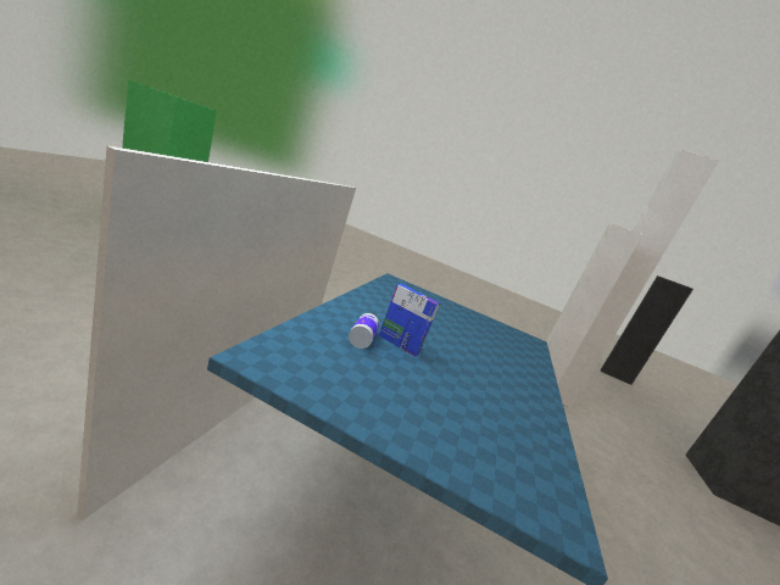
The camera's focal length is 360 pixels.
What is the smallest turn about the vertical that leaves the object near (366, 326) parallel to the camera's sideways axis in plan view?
about 81 deg
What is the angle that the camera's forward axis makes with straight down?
about 72 deg
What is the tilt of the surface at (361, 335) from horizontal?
about 89 deg
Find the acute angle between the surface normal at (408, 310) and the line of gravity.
about 90 deg
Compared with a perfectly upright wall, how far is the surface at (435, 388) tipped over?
about 90 deg
